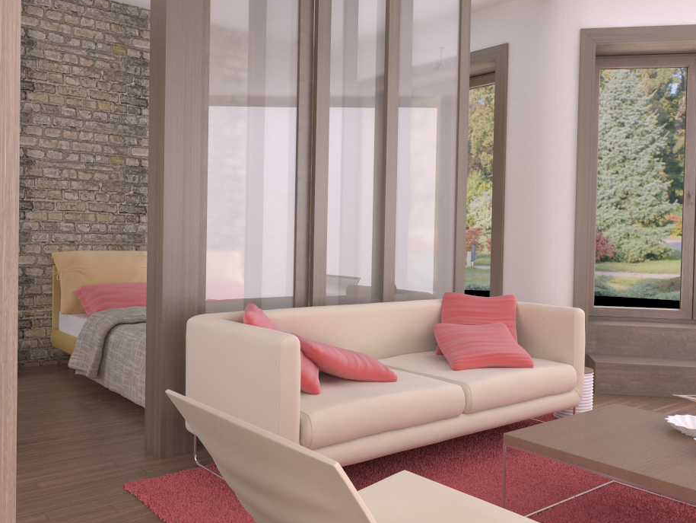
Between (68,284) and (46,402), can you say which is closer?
(46,402)

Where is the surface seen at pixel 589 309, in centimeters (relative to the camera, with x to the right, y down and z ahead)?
(210, 42, 588)

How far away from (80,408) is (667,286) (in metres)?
4.74

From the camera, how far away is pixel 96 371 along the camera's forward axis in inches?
182

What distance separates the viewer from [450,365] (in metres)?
3.75

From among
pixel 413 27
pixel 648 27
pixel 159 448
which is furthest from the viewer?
pixel 648 27

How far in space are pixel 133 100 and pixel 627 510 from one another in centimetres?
523

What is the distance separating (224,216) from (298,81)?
961 mm

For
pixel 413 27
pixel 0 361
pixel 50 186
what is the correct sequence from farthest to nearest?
1. pixel 50 186
2. pixel 413 27
3. pixel 0 361

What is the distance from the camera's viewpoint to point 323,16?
408cm

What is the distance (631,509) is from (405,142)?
8.47 ft

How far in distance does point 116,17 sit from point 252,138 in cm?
307

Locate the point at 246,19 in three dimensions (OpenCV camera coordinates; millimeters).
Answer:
(-579, -1373, 3801)

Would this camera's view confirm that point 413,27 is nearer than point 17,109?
No

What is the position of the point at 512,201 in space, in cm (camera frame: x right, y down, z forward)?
(143, -52, 589)

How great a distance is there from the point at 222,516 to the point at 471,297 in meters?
2.25

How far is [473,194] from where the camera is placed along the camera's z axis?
6651 mm

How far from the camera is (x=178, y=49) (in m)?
3.42

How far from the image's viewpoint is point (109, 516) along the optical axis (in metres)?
2.75

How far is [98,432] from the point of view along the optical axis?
12.8 ft

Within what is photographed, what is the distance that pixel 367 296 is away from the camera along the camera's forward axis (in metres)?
4.41

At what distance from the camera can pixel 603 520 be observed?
278 centimetres
